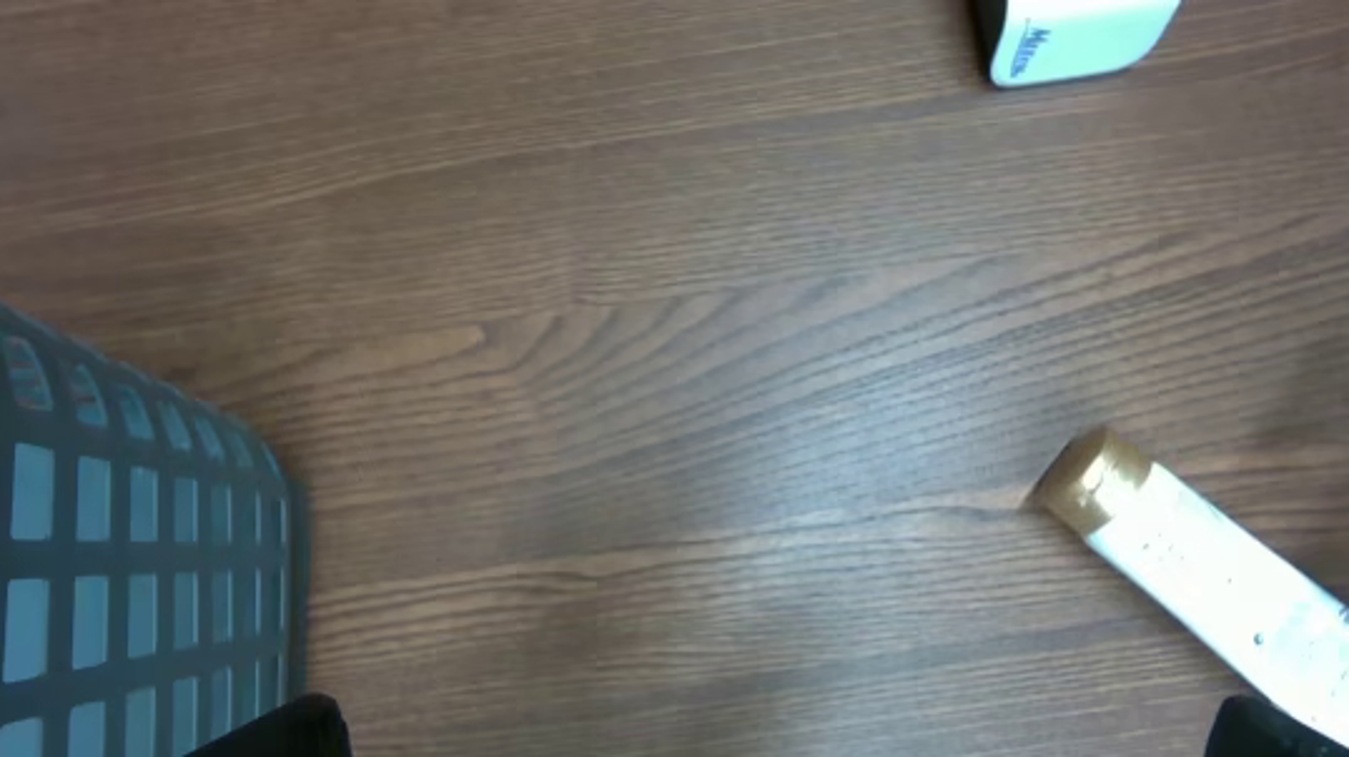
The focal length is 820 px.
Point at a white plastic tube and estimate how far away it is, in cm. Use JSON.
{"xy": [1345, 680], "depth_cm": 35.0}
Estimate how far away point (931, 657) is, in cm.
39.4
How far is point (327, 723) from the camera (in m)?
0.092
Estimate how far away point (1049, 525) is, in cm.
40.4
